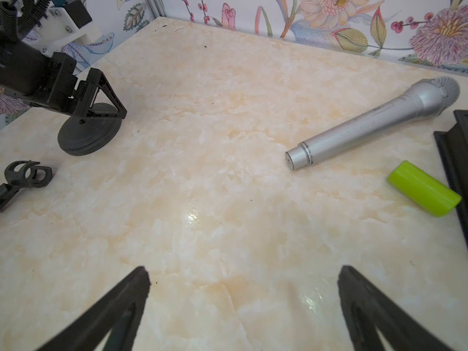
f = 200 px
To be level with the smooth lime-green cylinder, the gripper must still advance 12.4 cm.
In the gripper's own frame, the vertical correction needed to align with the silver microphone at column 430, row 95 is 5.3 cm up.
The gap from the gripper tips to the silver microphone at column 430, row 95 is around 32.2 cm.
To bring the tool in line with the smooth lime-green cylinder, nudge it right.
